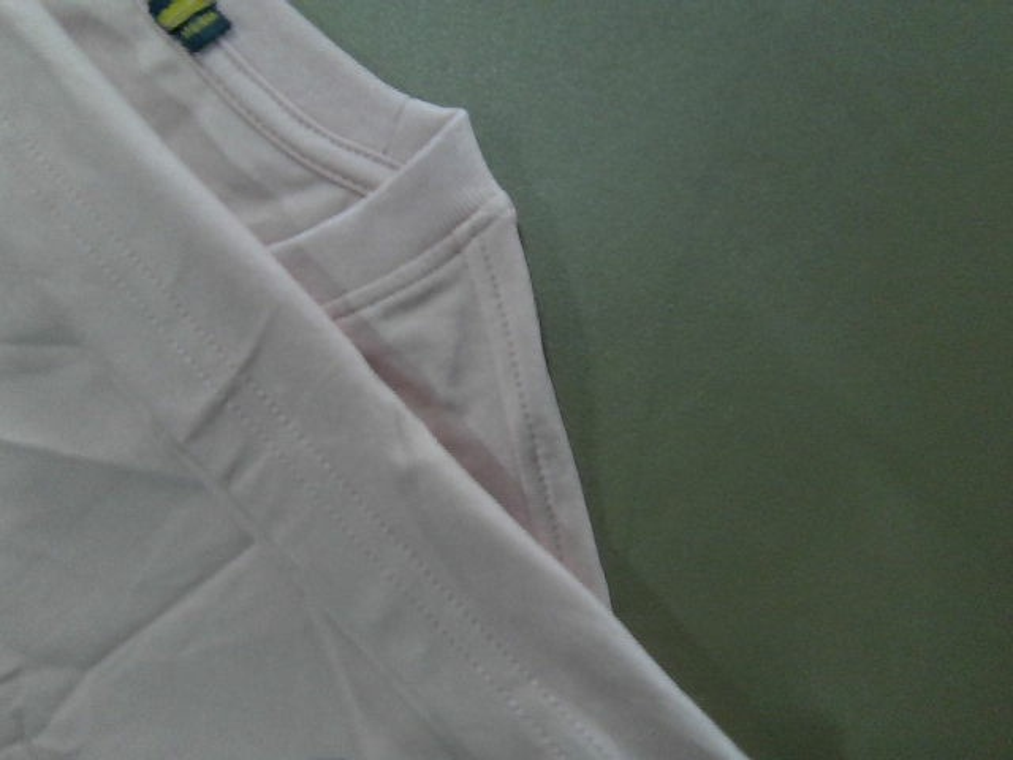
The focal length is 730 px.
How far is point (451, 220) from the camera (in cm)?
15.4
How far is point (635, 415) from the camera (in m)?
0.151
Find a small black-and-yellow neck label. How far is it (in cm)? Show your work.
Location: (198, 24)
Edge pixels: (160, 26), (230, 26)
Size in pixels = 230 − 160 = 70 px
Real size ≈ 1.5 cm
Depth = focal length × real size ÷ size in pixels = 730 × 1.5 ÷ 70 = 15.6 cm
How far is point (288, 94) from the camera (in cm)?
15.8
